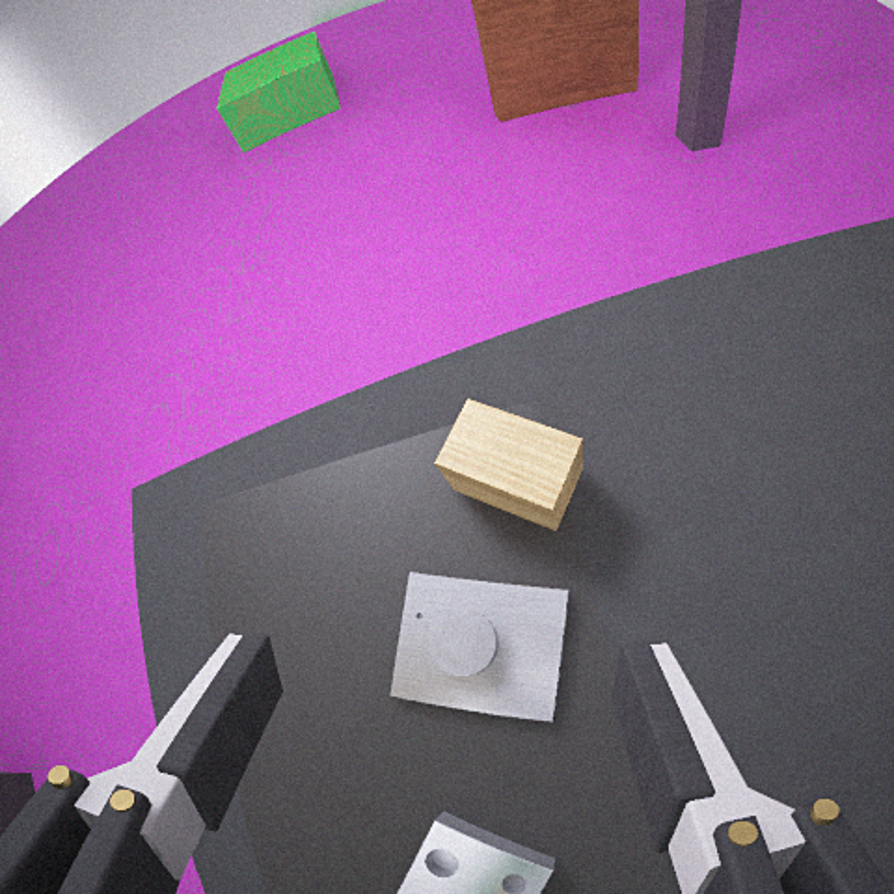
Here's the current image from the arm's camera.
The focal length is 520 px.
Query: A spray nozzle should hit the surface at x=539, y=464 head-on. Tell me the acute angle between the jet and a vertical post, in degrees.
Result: 0 deg
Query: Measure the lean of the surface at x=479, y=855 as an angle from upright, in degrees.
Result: 89 deg
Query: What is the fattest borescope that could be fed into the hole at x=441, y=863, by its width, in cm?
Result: 2.1 cm
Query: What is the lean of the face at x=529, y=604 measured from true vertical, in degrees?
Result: 90 deg
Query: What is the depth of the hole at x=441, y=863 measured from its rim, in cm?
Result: 1.4 cm
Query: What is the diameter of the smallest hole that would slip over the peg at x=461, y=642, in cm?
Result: 4.0 cm
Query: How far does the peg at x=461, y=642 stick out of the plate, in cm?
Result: 1.3 cm
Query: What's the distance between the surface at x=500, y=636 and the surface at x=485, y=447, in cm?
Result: 11.3 cm
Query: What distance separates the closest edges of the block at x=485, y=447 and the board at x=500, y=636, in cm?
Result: 3.8 cm
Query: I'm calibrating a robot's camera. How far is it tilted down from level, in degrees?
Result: 63 deg
